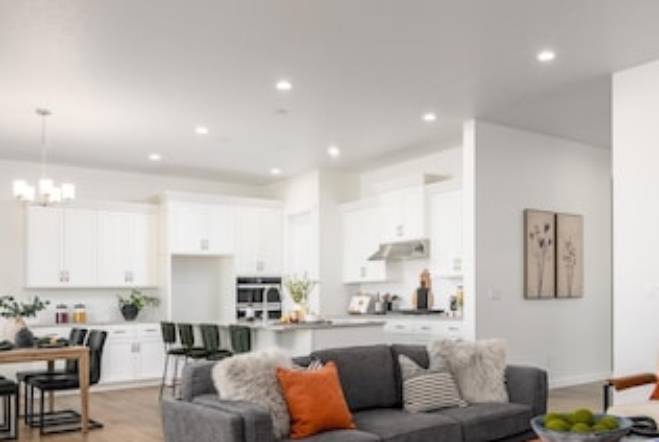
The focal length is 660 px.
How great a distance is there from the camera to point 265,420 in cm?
306

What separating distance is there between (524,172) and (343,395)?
4.32 meters

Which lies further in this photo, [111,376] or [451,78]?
[111,376]

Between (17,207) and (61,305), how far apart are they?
1.34m

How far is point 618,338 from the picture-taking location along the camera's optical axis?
207 inches

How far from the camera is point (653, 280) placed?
5.06 m

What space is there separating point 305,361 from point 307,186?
230 inches

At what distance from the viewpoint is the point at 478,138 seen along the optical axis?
6.85 m

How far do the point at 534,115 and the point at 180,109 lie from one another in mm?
3523

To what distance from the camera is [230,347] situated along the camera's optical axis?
24.2 feet

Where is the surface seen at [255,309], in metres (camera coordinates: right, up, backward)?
(-1.07, -1.33, -9.74)

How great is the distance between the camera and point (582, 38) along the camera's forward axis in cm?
477

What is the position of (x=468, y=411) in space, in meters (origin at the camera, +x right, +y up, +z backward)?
(0.86, -1.18, -3.88)

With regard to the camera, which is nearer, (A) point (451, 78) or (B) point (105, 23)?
(B) point (105, 23)

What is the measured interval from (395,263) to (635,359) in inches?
156

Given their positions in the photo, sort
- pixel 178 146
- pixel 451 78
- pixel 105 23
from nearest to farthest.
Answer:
pixel 105 23 → pixel 451 78 → pixel 178 146

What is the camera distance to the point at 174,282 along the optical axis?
9744 mm

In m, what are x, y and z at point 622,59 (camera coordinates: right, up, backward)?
(2.34, 1.27, -5.18)

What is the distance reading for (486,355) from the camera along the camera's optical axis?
422 centimetres

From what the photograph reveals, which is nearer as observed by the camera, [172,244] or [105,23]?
[105,23]

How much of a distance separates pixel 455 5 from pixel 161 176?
21.3 feet

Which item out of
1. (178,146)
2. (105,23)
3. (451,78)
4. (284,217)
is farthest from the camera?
(284,217)

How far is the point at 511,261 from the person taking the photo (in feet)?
22.7
